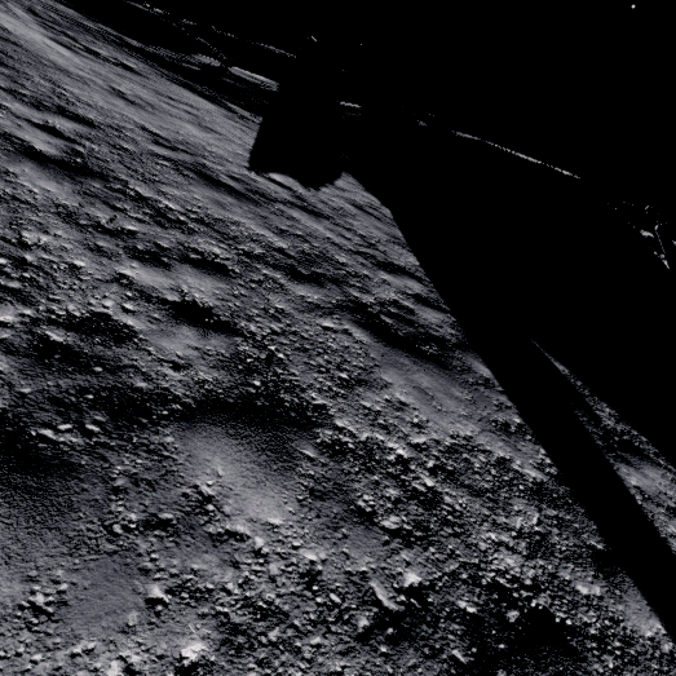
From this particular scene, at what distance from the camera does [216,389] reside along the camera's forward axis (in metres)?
2.95

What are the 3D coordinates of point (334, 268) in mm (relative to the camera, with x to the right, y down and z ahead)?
(-73, -1010, 6092)

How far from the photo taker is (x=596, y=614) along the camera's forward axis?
2938 mm

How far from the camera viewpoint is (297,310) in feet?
14.8

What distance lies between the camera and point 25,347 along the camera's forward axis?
2.46m

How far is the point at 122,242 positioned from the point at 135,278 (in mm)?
660

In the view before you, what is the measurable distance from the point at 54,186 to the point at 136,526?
4020 mm

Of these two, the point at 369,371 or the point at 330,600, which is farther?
the point at 369,371

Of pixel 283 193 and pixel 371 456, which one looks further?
pixel 283 193

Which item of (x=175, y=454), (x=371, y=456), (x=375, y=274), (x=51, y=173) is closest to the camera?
(x=175, y=454)

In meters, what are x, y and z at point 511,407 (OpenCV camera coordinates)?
(2.02, 0.83, 5.00)

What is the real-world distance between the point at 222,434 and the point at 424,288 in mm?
5373

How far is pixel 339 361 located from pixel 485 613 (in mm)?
2289

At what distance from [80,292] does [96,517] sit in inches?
76.0

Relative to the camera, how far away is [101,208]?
14.3 feet

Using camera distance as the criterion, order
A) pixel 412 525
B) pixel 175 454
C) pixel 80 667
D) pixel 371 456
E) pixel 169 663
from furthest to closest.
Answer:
1. pixel 371 456
2. pixel 412 525
3. pixel 175 454
4. pixel 169 663
5. pixel 80 667

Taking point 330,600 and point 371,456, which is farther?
point 371,456

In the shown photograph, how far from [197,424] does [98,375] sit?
0.70 meters

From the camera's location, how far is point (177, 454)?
2358mm

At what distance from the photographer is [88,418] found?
2270mm

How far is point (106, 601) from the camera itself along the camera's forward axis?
5.35 feet

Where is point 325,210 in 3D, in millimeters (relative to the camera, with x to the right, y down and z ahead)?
(-288, -2601, 8549)

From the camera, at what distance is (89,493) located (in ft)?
6.38
